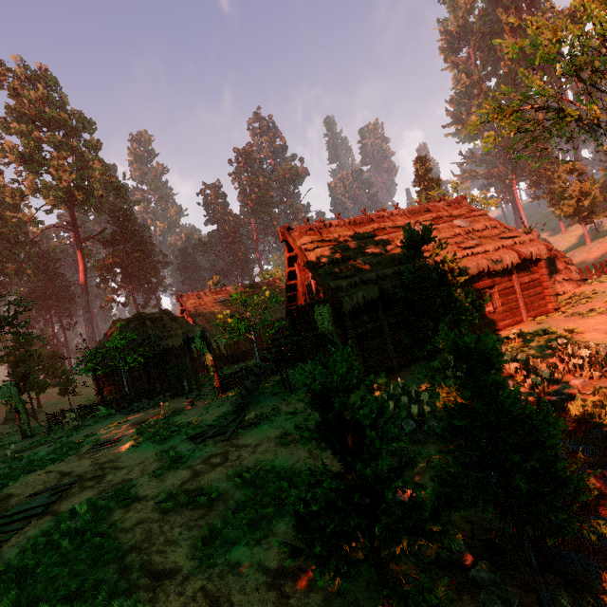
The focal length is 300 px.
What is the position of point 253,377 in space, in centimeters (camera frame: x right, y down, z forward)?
(-222, 328, 1354)

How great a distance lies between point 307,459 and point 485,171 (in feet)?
294

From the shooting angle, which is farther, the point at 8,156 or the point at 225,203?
the point at 225,203

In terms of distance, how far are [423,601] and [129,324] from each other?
25.5 m

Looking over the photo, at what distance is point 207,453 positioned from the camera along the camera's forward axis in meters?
9.48

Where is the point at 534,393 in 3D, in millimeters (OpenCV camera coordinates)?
(7318, 2840, 9617)

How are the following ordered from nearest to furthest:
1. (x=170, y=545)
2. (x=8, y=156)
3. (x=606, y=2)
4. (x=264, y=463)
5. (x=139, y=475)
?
(x=170, y=545)
(x=264, y=463)
(x=139, y=475)
(x=606, y=2)
(x=8, y=156)

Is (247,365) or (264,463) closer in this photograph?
(264,463)

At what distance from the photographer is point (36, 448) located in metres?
15.9

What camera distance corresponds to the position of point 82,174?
51875 mm

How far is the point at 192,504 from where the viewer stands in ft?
22.8

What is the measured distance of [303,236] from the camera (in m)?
16.0

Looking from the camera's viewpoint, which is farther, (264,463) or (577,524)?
(264,463)

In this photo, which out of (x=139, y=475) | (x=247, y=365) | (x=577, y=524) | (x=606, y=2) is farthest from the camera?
(x=247, y=365)

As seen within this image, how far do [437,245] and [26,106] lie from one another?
233 feet

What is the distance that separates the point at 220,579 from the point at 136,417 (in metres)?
14.1

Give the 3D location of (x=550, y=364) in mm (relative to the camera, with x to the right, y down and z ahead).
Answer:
(8471, 2098, 10406)

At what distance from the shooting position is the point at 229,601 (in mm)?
4648

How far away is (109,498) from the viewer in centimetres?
820

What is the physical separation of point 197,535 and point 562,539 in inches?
275

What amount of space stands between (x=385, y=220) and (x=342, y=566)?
16898 mm

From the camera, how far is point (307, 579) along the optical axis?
4863 mm

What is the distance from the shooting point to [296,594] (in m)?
4.65
